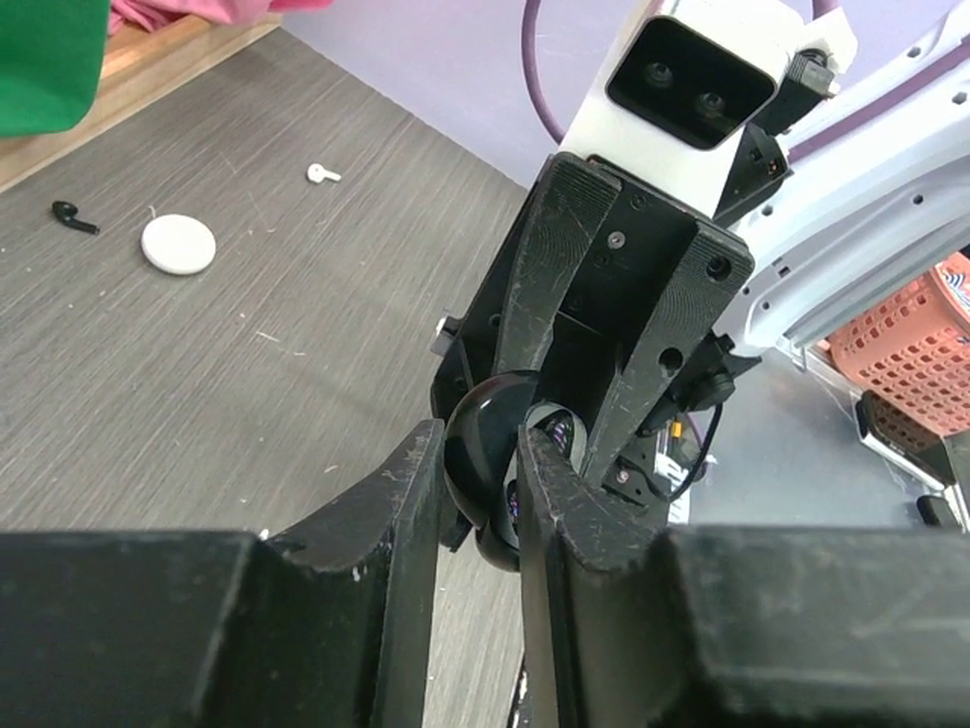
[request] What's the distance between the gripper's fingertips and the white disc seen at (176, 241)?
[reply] I'd put it at 37.9 cm.
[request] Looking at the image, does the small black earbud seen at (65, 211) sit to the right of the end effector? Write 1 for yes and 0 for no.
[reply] 0
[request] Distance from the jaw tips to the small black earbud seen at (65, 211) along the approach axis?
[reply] 26.4 cm ahead.
